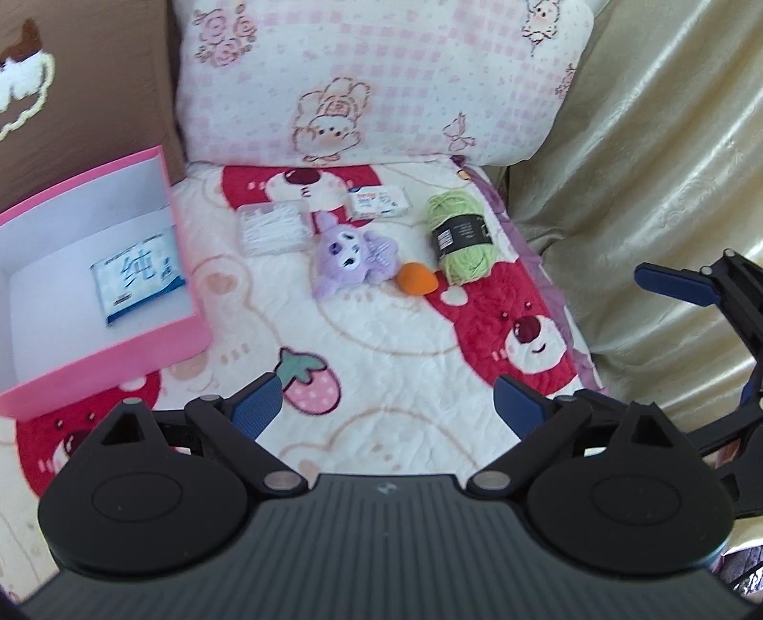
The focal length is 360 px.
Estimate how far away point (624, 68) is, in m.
0.487
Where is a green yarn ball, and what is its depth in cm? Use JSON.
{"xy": [465, 265], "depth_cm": 43.2}
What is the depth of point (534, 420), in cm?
10.3
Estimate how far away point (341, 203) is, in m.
0.479
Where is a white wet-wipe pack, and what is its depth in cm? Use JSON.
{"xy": [144, 272], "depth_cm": 33.5}
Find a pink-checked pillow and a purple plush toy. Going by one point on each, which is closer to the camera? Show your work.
Pink-checked pillow: pixel (284, 82), depth ≈ 35.8 cm
Purple plush toy: pixel (351, 257), depth ≈ 40.6 cm
Comparison: 35.8 < 40.6
Answer: pink-checked pillow
